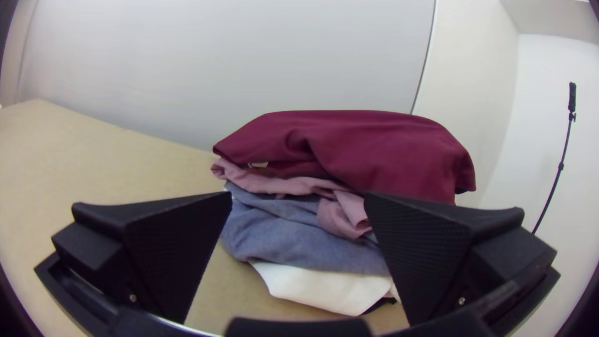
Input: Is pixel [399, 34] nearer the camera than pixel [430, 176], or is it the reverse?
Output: Pixel [430, 176]
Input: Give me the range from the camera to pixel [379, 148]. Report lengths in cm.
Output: 18.5 cm
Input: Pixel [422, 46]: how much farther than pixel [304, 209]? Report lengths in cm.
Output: 41.9 cm
